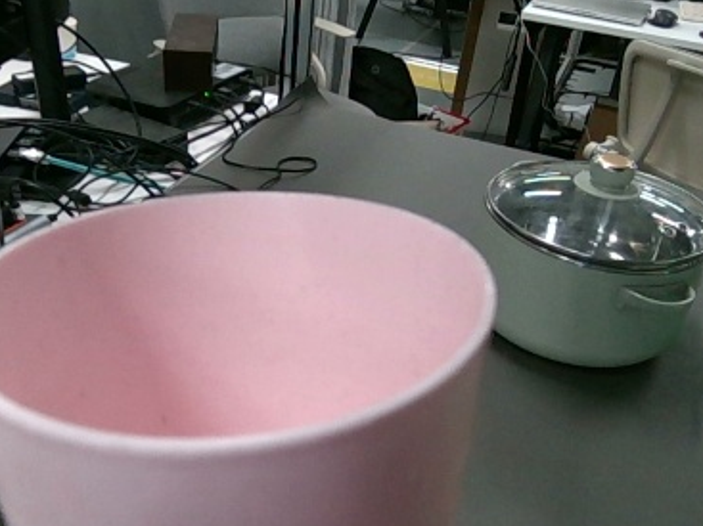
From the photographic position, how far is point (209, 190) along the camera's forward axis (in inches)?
41.15

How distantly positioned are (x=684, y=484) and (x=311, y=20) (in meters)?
0.963

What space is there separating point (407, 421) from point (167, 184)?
1.029 meters

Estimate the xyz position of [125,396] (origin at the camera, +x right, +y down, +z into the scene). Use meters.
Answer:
(-0.042, 0.025, 0.134)

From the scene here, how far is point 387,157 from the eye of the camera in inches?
47.33

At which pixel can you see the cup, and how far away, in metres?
(226, 452), 0.070 metres

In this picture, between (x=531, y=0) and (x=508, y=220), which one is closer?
(x=508, y=220)

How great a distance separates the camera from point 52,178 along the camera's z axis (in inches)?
38.66

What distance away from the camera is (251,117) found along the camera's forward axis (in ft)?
4.220

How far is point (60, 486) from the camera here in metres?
0.074

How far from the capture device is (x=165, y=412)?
141mm

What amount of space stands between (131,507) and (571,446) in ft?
2.226

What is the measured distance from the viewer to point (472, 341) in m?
0.089

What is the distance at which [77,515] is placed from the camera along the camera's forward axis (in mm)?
76

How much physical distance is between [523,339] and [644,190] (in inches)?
7.92

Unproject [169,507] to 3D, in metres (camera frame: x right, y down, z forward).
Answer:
(-0.018, 0.025, 0.072)

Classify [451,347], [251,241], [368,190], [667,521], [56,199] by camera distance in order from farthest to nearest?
1. [368,190]
2. [56,199]
3. [667,521]
4. [251,241]
5. [451,347]

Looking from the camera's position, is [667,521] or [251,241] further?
[667,521]
